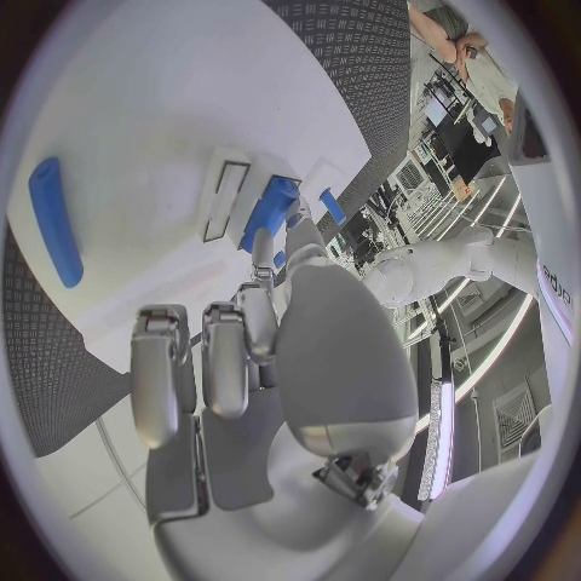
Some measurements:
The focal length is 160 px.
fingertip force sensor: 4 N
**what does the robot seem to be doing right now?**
it seems to be handling a blue piece at some white blocks on a table.

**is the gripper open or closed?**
it's partly closed, with the thumb and a finger brought together near a blue piece while the other fingers are curled.

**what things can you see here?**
there's a grey robot hand, blue pieces, white blocks, a white table, a robot arm, ceiling lights and a person in the background.

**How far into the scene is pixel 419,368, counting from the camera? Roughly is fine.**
84 in

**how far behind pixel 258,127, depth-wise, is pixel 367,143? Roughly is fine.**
4 in

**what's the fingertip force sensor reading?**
4 N

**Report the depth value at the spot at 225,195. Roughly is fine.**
4 in

